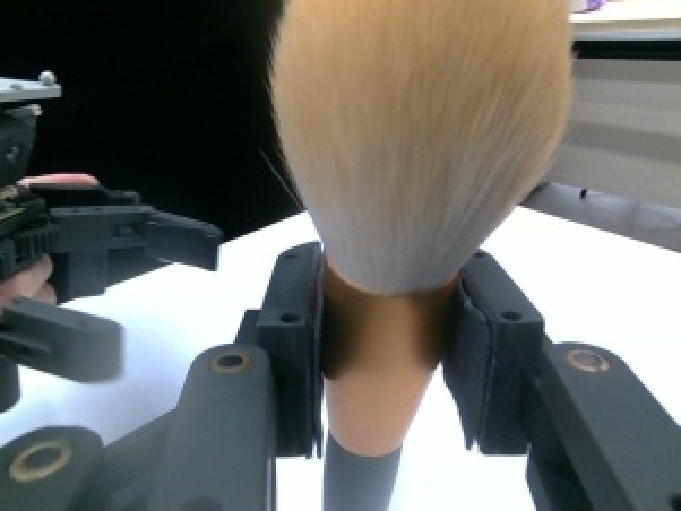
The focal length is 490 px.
The depth of the point at (550, 224) is 0.512 m.
The estimated depth of the point at (378, 331) from the camera is 0.087 m.
The point at (333, 150) appears at a camera distance of 0.067 m.
From the viewpoint of this photo, the point at (290, 261) is 0.103 m away.
The point at (159, 326) appears at a camera distance of 0.416 m.
